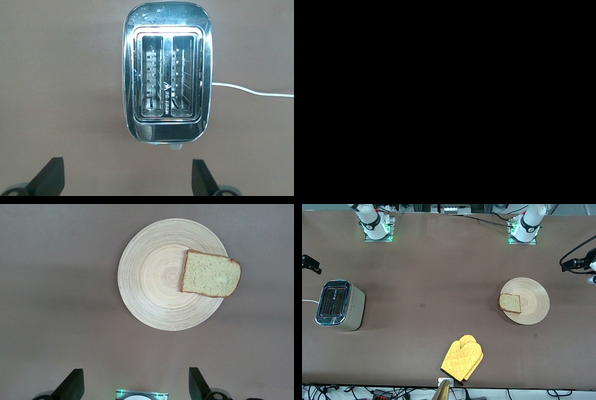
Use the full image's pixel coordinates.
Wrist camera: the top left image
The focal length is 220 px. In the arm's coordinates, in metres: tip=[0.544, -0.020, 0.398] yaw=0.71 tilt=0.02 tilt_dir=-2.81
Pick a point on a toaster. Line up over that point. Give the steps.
Toaster: at (167, 72)
Where the gripper would land: (139, 104)
Error right in the image ≈ 0.049 m
Error up in the image ≈ 0.055 m
Image right, in the arm's axes = (cos(yaw), sin(yaw)) = (cos(0.71), sin(0.71)) = (0.758, 0.652)
Image up, in the arm's axes = (-sin(yaw), cos(yaw)) = (-0.652, 0.758)
Move = error right * image right + error up * image up = 0.049 * (0.758, 0.652) + 0.055 * (-0.652, 0.758) = (0.001, 0.074) m
Goal = tip + move = (0.544, -0.020) + (0.001, 0.074) = (0.545, 0.054) m
Length of the move = sqrt(0.001^2 + 0.074^2) = 0.074 m
Lined up before the move (within 0.02 m)? 0.074 >= 0.02, so no
